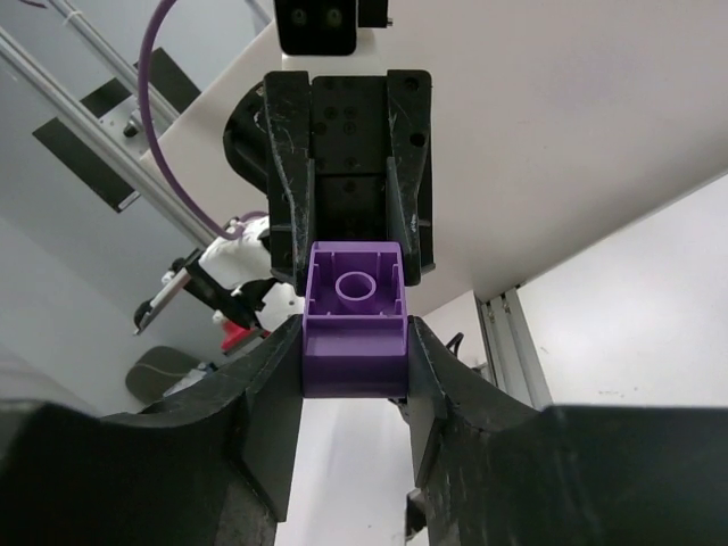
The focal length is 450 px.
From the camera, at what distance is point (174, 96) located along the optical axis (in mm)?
1040

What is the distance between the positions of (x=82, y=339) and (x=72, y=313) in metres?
0.154

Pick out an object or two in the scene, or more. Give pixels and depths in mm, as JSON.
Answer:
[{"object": "purple brick", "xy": [356, 324], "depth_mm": 135}]

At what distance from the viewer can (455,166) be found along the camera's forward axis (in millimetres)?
709

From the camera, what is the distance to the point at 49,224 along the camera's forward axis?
7.311 ft

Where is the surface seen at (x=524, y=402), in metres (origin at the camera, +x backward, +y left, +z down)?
(-0.560, -0.190, 0.167)

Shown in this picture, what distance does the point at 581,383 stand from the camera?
20.62 inches

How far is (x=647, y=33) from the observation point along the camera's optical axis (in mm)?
599

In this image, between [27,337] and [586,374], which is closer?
[586,374]

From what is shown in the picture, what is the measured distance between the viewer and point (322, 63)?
240mm

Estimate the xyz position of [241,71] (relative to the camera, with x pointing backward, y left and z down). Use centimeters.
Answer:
(-62.6, 18.7, -28.1)

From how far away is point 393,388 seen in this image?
0.133 meters

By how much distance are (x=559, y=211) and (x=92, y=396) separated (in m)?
2.611

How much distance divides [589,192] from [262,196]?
1.722ft

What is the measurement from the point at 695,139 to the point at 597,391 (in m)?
0.429

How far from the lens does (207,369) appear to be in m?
2.546

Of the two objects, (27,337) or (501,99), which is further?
(27,337)

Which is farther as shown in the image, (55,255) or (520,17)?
(55,255)
